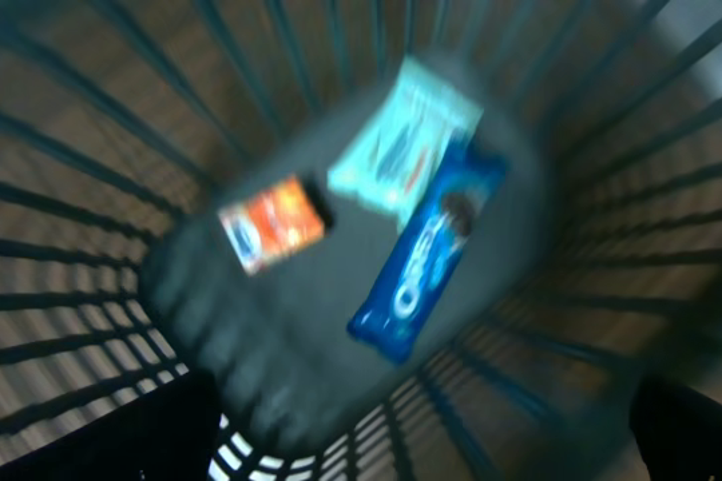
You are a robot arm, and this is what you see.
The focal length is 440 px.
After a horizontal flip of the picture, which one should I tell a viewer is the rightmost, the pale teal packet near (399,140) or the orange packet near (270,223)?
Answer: The orange packet.
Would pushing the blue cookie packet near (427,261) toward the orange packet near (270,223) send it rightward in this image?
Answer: No.
